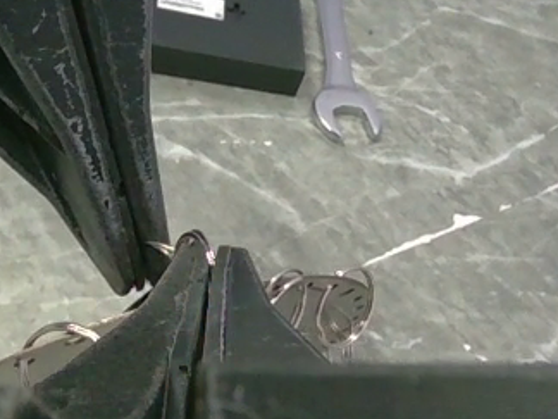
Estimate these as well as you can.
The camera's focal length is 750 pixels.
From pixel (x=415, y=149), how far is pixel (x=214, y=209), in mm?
159 mm
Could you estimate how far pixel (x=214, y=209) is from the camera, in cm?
44.3 cm
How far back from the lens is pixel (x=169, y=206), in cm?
43.5 cm
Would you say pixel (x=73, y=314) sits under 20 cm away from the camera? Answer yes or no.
no
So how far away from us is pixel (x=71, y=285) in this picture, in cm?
39.0 cm
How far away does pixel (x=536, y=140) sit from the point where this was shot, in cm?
56.0 cm
